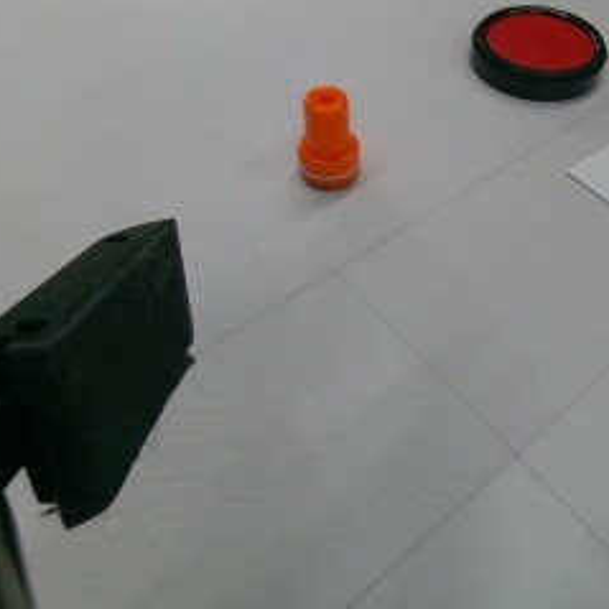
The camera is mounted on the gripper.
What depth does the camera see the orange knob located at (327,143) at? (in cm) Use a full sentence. Seen from the camera, the orange knob located at (327,143) lies at a depth of 21.9 cm.
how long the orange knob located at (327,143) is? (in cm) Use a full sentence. At its longest, the orange knob located at (327,143) measures roughly 3.9 cm.
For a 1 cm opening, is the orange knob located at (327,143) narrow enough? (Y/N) N.
